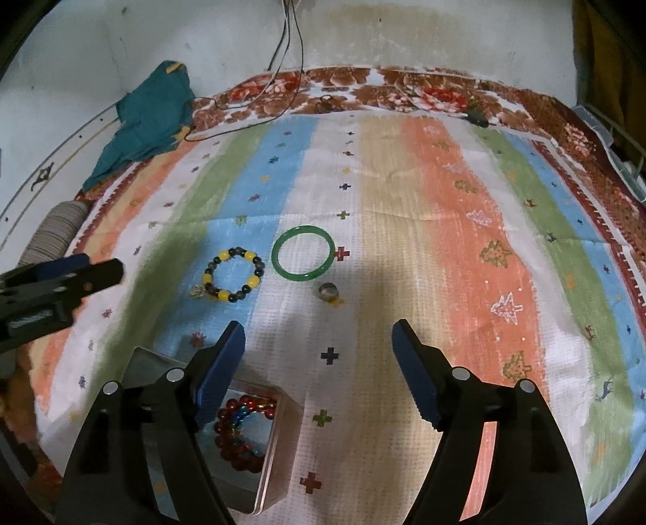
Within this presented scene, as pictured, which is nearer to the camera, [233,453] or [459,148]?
[233,453]

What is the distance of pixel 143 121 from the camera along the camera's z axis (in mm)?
598

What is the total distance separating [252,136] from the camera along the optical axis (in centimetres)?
52.2

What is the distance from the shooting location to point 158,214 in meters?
0.38

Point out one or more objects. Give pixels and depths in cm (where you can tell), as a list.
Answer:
- small ring [328,291]
- tin [279,440]: 12.1 cm

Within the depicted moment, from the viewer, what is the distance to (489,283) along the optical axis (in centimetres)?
22.8

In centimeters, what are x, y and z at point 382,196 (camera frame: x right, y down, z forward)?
(8.2, -9.2, 32.5)

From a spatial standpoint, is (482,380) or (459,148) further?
(459,148)

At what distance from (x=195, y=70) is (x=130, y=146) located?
0.44 metres

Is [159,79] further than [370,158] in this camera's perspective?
Yes

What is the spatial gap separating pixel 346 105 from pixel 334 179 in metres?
0.39

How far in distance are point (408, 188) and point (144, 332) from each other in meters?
0.40

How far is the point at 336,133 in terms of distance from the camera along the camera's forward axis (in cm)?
47.9

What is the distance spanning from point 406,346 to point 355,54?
0.95 m

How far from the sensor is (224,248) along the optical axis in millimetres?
306

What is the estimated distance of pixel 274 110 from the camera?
62.5 centimetres

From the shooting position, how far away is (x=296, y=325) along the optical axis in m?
0.23

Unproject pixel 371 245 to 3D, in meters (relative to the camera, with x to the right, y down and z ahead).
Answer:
(0.055, -0.020, 0.274)
